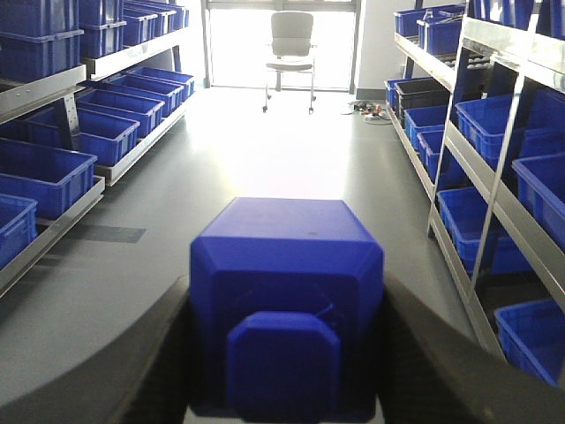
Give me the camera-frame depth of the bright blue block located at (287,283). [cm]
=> It's roughly 9.1 centimetres from the lens.
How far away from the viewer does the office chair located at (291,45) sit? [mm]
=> Its depth is about 4428 millimetres.
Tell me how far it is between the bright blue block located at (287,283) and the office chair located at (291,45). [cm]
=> About 461.0 centimetres, straight-line.
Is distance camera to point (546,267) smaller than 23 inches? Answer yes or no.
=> no
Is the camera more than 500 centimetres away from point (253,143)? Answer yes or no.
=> no
